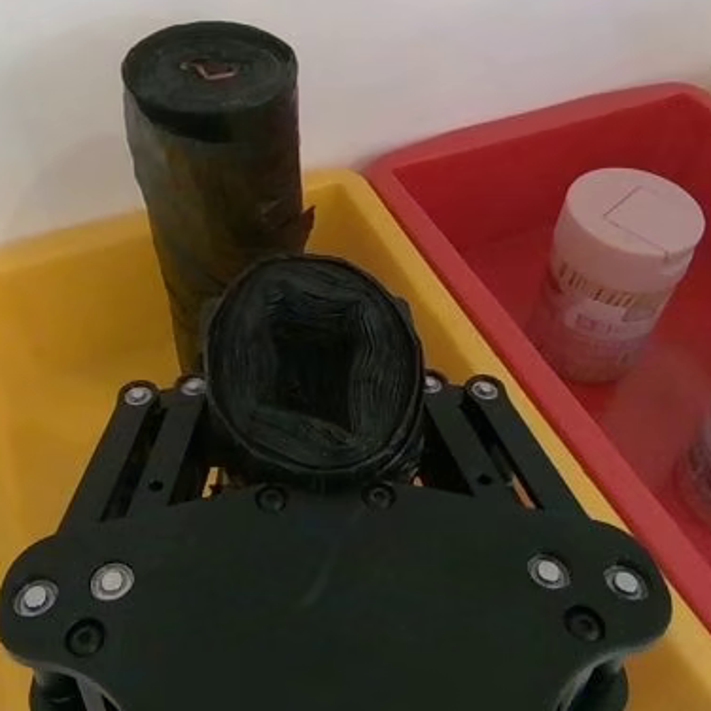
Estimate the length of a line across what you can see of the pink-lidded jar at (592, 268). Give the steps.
Actual span ≈ 4.8 cm
Endpoints: (550, 250), (668, 301)
Span in pixels = √((668 − 550)² + (301 − 250)²) = 129 px
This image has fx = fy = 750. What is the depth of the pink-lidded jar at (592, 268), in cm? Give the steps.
Distance from the camera = focal length × actual span ÷ span in pixels = 750 × 4.8 ÷ 129 = 27.9 cm
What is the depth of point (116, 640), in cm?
9.2
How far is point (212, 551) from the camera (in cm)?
10.4
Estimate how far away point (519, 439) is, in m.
0.139
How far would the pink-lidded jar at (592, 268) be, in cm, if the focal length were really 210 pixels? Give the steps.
Distance from the camera = focal length × actual span ÷ span in pixels = 210 × 4.8 ÷ 129 = 7.8 cm
